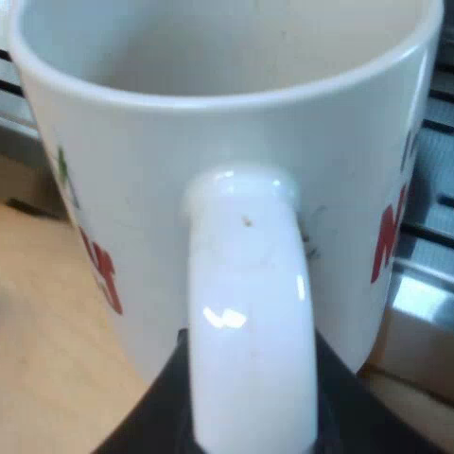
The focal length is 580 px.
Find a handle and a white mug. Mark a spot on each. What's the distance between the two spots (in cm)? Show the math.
Handle: at (253, 377), depth ≈ 7.3 cm
White mug: at (209, 127), depth ≈ 9.2 cm
Offset in the image plane ≈ 3.6 cm
Depth offset = 9.2 - 7.3 = 1.9 cm
Distance = √(offset in the image plane² + depth offset²) = √(3.6² + 1.9²) = 4.1 cm
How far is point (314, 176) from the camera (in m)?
0.104
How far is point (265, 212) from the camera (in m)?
0.089
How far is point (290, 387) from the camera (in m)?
0.074
